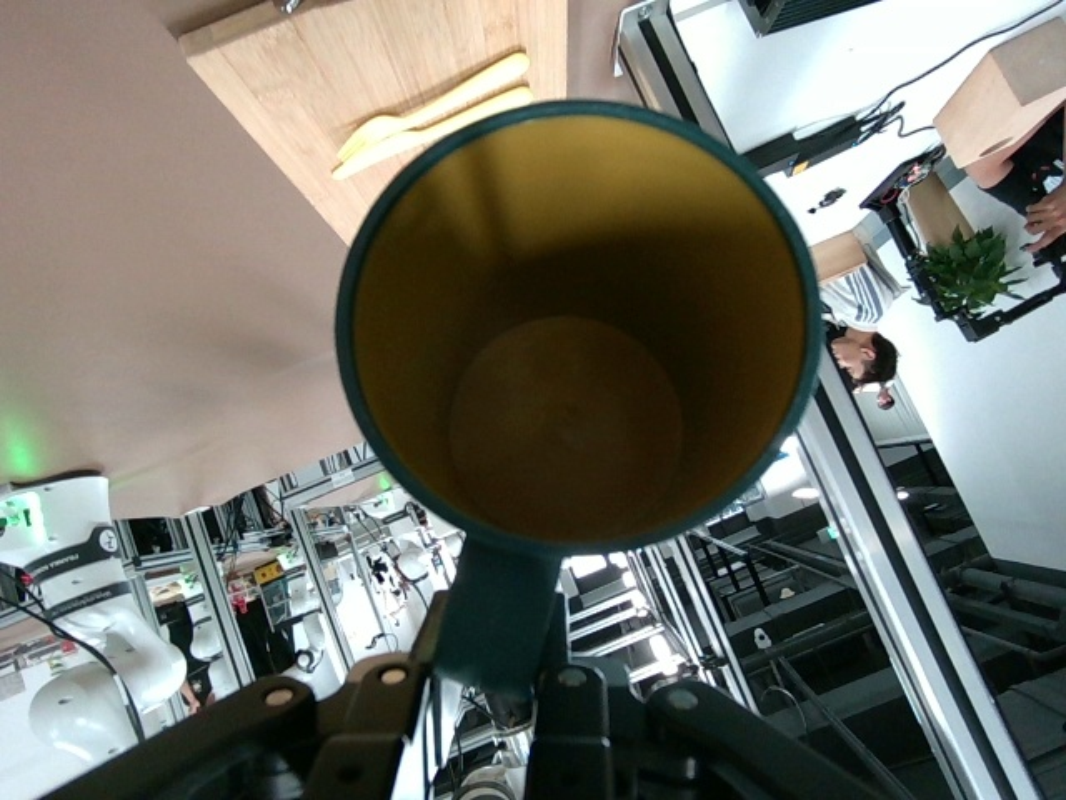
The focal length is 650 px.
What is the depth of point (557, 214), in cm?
14.2
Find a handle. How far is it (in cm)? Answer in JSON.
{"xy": [353, 165], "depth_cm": 52.0}
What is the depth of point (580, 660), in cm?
12.4
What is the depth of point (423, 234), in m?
0.127
